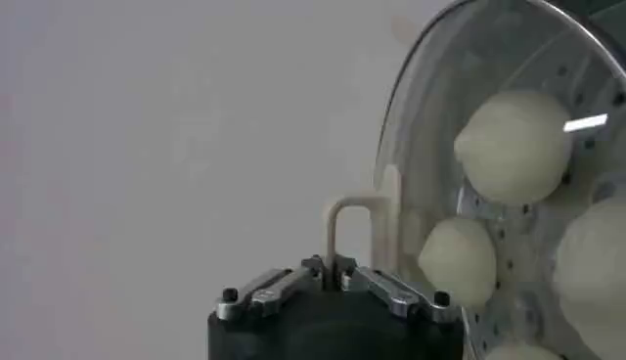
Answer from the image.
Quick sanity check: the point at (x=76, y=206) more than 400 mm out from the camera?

Yes.

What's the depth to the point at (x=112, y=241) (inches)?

Approximately 20.6 in.

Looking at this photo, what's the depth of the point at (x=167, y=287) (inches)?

Approximately 20.9 in.

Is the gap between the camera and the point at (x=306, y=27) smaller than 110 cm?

Yes.

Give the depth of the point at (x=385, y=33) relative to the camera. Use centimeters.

Approximately 53.6 cm.

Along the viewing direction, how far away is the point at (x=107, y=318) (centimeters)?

Approximately 52.6 cm.

